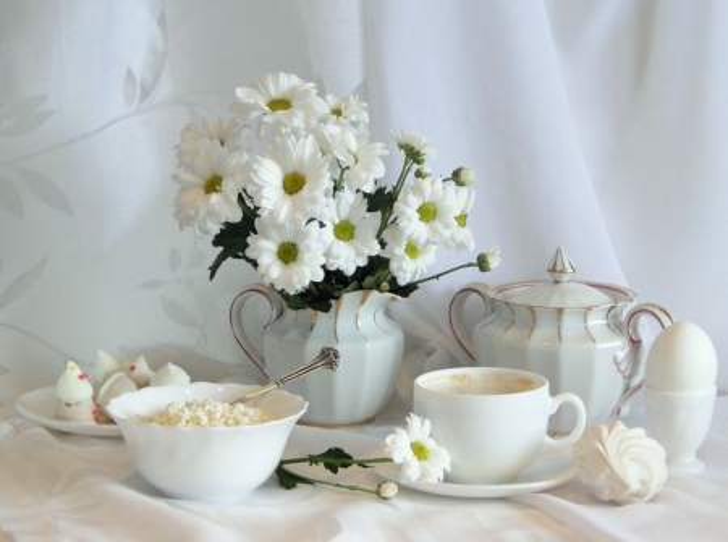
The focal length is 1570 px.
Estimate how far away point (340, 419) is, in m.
1.131
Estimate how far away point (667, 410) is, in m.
1.033
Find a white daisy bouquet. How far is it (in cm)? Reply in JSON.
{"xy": [319, 196], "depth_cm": 101.6}
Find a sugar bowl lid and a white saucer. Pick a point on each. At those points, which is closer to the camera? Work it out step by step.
Sugar bowl lid: at (562, 288), depth: about 113.2 cm
White saucer: at (524, 484), depth: about 98.3 cm
Compare the depths: 98.3 < 113.2
Closer: white saucer
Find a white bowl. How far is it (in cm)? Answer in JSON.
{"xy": [206, 445], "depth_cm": 96.1}
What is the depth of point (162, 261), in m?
1.292
